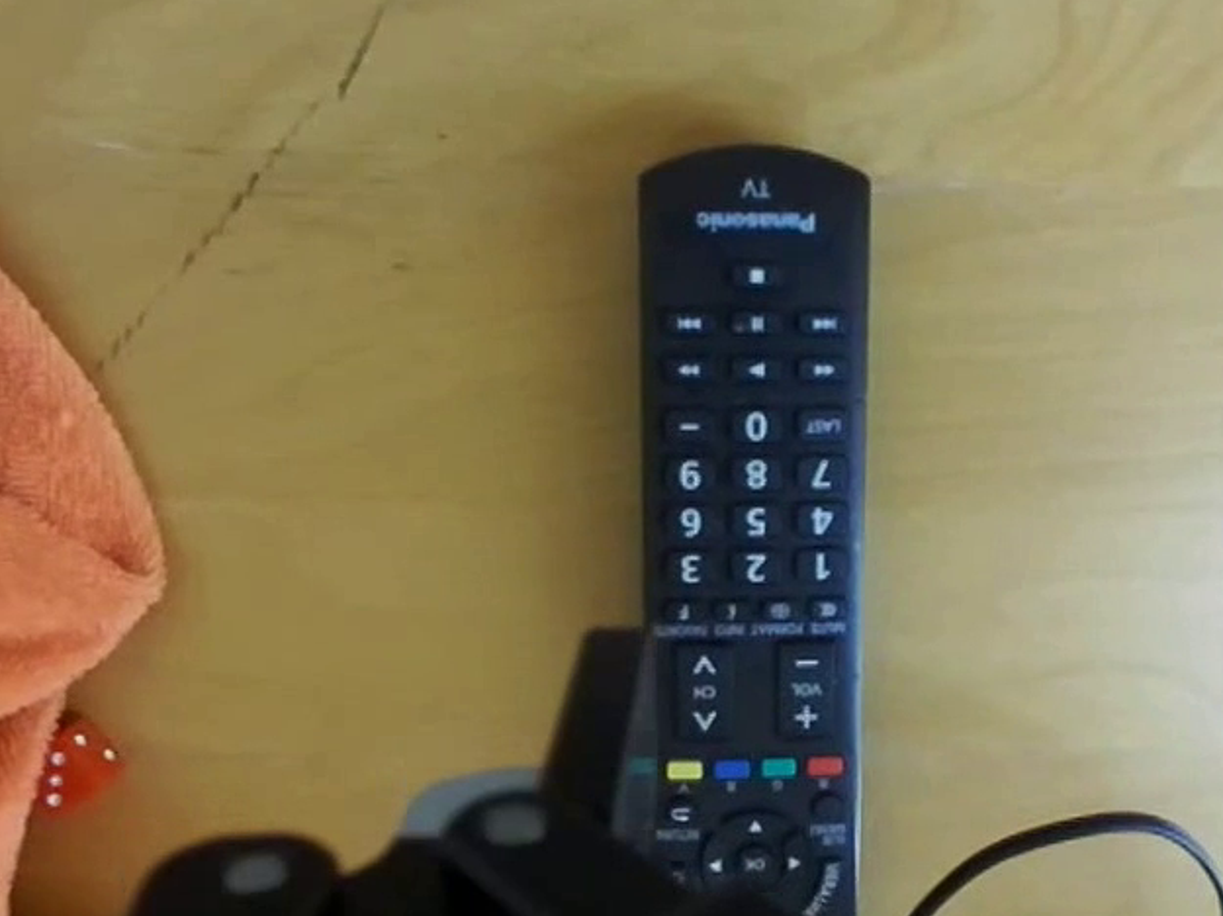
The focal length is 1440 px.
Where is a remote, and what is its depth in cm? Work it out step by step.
Position in the image: (756, 212)
Edges: (643, 539), (859, 546)
Span in the image = sqrt((859 - 643)**2 + (546 - 539)**2) = 216 px
Actual span ~ 4.8 cm
Depth = focal length * actual span / span in the image = 1440 * 4.8 / 216 = 32.0 cm
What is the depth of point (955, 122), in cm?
32.9
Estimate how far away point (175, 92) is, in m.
0.31
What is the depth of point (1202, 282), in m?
0.34
